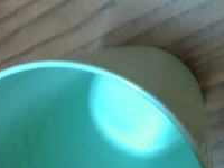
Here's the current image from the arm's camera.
> Guess how far the green cup at x=46, y=154 is from the lens. Use mm. Number only.
151
> How far away from the viewer does pixel x=38, y=118 sit? Use mm. Number only.
149
> In terms of distance to the camera, which is greater: pixel x=56, y=167 or pixel x=3, y=56?
pixel x=3, y=56
> Less than 150 mm between the lens and pixel x=55, y=39? Reply YES or NO.
NO
> farther from camera: pixel x=172, y=74 or pixel x=139, y=124?
pixel x=139, y=124
> Estimate how far from the lens pixel x=31, y=127 is. Use mm. Number only.
145
